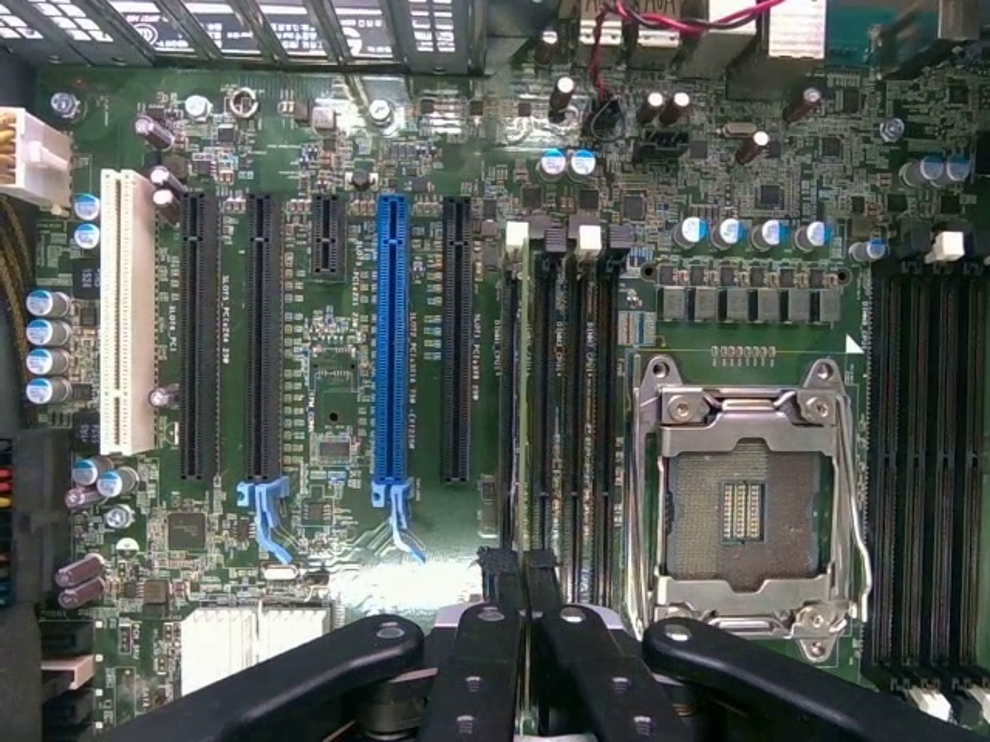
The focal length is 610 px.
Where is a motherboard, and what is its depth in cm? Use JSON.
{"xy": [379, 328], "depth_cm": 19.4}
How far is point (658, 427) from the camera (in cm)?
20.1
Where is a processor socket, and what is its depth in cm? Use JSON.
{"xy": [744, 532], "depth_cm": 20.3}
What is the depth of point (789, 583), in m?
0.202
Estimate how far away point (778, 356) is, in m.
0.205
